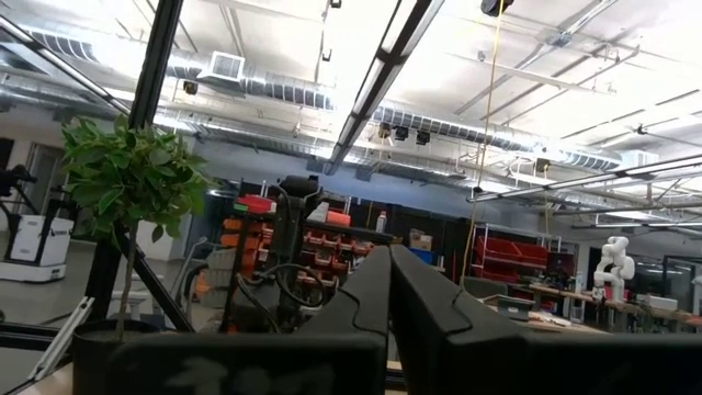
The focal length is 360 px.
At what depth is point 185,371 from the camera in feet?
0.116

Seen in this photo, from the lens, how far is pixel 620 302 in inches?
115.72

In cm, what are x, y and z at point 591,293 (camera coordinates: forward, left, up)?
(317.0, -216.1, -85.0)

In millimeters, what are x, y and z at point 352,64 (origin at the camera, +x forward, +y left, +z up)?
(3545, -5, 1350)

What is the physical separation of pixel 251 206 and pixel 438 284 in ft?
9.110

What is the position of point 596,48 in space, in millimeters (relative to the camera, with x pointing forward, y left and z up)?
(2915, -2025, 1248)

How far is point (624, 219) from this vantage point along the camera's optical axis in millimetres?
5157

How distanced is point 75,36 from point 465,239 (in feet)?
15.818

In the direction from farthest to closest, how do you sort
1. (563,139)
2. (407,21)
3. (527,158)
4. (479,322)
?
(527,158) → (563,139) → (407,21) → (479,322)

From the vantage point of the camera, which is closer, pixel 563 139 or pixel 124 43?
pixel 124 43

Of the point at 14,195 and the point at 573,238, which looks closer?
the point at 14,195

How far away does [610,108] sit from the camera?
3.709m

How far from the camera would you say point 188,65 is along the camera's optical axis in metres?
3.551

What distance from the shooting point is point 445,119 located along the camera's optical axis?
396.2cm

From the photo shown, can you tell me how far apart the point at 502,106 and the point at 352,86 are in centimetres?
172.3

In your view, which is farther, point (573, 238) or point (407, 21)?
point (573, 238)

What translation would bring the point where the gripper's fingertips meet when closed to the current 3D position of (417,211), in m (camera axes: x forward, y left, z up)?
(4.786, -0.888, -0.147)

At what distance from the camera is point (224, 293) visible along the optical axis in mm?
2745

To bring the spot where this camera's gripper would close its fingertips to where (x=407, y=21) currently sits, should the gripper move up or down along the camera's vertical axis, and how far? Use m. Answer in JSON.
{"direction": "up", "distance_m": 1.062}

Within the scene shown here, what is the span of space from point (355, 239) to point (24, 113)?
491.5 cm

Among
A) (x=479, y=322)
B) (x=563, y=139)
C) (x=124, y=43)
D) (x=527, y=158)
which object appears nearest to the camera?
(x=479, y=322)

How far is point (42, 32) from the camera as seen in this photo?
129.47 inches

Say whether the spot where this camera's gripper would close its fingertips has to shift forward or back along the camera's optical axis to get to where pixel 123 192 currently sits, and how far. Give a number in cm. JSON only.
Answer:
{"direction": "forward", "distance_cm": 39.8}

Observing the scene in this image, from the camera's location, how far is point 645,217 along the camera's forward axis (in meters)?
5.088

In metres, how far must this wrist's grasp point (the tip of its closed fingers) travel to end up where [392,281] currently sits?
0.023

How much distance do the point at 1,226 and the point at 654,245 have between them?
7.973 meters

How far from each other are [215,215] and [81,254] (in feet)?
7.788
